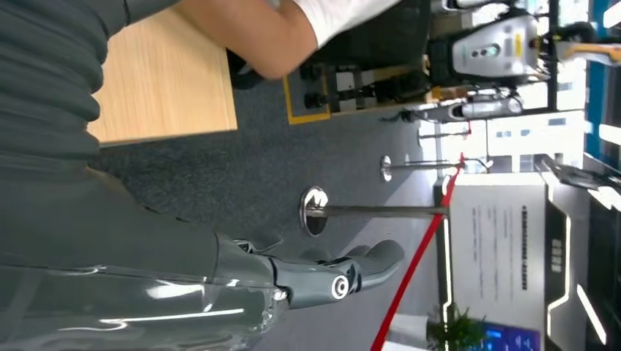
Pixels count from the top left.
The camera sees the spot at x=586, y=29 at a depth of 1.32 m.
The range from the camera to the spot at x=544, y=42 is 1.38 m.
The picture puts the spot at x=543, y=47 at a depth of 1.38 m.
The spot at x=543, y=47 and the spot at x=544, y=42 sit about 0.02 m from each other.
